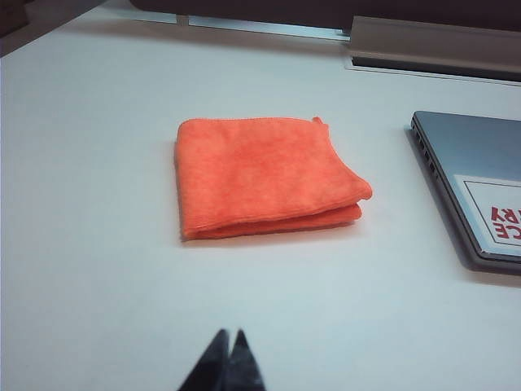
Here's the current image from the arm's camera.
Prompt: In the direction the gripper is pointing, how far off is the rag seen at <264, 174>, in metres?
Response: about 0.221 m

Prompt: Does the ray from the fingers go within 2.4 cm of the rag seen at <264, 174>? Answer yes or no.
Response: no

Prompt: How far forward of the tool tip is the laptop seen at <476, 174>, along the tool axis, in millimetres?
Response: about 243 mm

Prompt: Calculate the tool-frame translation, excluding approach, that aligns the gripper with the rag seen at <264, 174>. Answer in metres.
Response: 0.005 m to the right and 0.057 m down

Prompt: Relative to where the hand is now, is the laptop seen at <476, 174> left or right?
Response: right

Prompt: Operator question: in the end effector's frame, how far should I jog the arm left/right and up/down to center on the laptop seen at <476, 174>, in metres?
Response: 0.197 m to the right and 0.067 m down

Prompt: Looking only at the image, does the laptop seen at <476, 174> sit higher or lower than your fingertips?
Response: higher

